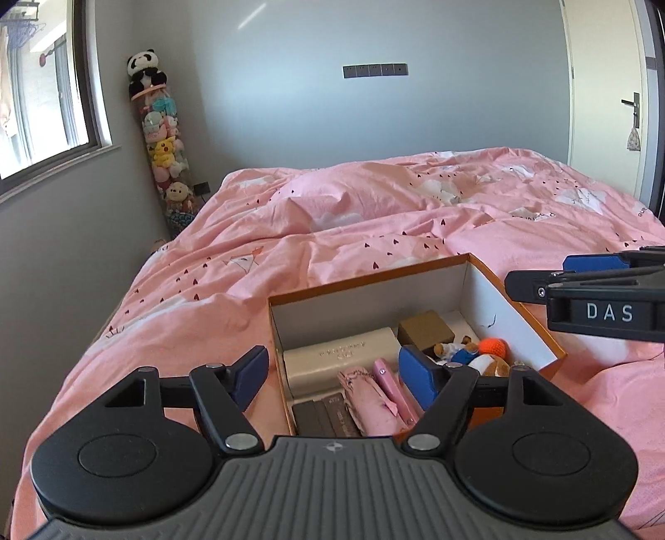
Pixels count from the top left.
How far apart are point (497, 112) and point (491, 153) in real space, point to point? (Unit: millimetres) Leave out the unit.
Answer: 982
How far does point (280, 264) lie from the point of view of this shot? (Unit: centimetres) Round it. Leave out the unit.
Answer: 56
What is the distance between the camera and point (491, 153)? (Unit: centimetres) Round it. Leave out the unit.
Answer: 118
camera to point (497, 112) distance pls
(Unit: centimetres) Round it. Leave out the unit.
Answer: 177
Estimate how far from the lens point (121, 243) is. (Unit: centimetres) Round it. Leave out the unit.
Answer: 149
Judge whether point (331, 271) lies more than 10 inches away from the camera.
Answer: yes
